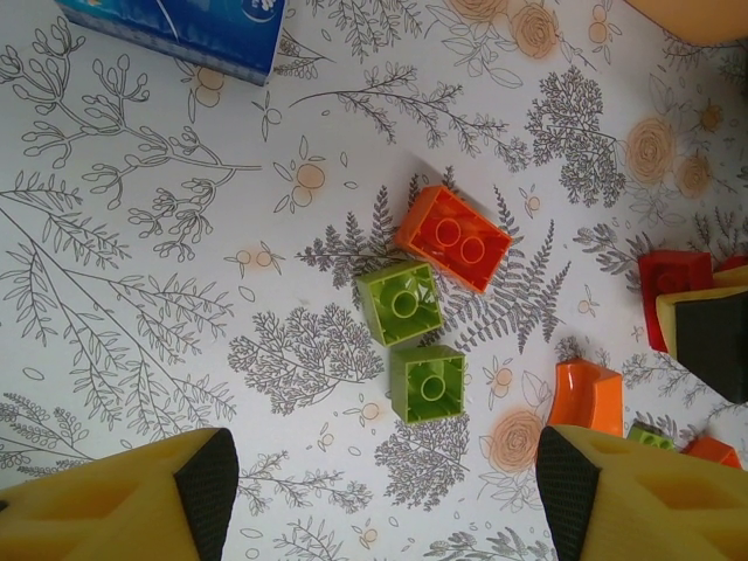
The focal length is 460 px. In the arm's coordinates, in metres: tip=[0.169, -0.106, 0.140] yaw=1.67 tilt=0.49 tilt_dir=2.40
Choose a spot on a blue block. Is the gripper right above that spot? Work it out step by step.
Blue block: pixel (175, 29)
Spot straight below the gripper: (282, 320)
Gap right in the image ≈ -0.038 m
Gap up in the image ≈ 0.115 m
Image right, in the arm's axes = (cos(yaw), sin(yaw)) = (cos(1.67), sin(1.67)) = (-0.099, 0.995)
Image up, in the arm's axes = (-sin(yaw), cos(yaw)) = (-0.995, -0.099)
Move = gap right × image right + gap up × image up = -0.038 × (-0.099, 0.995) + 0.115 × (-0.995, -0.099) = (-0.111, -0.049) m
Goal = tip + move = (0.169, -0.106) + (-0.111, -0.049) = (0.058, -0.155) m
Distance to move = √((-0.111)² + (-0.049)²) = 0.121 m
Lined up (within 0.02 m)? 0.121 ≥ 0.02, so no
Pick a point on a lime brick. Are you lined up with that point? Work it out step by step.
Lime brick: pixel (427, 382)
Spot straight below the gripper: (282, 320)
Gap right in the image ≈ 0.068 m
Gap up in the image ≈ -0.035 m
Image right, in the arm's axes = (cos(yaw), sin(yaw)) = (cos(1.67), sin(1.67)) = (-0.099, 0.995)
Image up, in the arm's axes = (-sin(yaw), cos(yaw)) = (-0.995, -0.099)
Move = gap right × image right + gap up × image up = 0.068 × (-0.099, 0.995) + (-0.035) × (-0.995, -0.099) = (0.028, 0.071) m
Goal = tip + move = (0.169, -0.106) + (0.028, 0.071) = (0.197, -0.035) m
Distance to move = √(0.028² + 0.071²) = 0.076 m
Lined up (within 0.02 m)? 0.076 ≥ 0.02, so no
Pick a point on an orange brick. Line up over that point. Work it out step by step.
Orange brick: pixel (454, 237)
Spot straight below the gripper: (282, 320)
Gap right in the image ≈ 0.077 m
Gap up in the image ≈ 0.038 m
Image right, in the arm's axes = (cos(yaw), sin(yaw)) = (cos(1.67), sin(1.67)) = (-0.099, 0.995)
Image up, in the arm's axes = (-sin(yaw), cos(yaw)) = (-0.995, -0.099)
Move = gap right × image right + gap up × image up = 0.077 × (-0.099, 0.995) + 0.038 × (-0.995, -0.099) = (-0.045, 0.073) m
Goal = tip + move = (0.169, -0.106) + (-0.045, 0.073) = (0.124, -0.033) m
Distance to move = √((-0.045)² + 0.073²) = 0.086 m
Already lined up (within 0.02 m)? 0.086 ≥ 0.02, so no
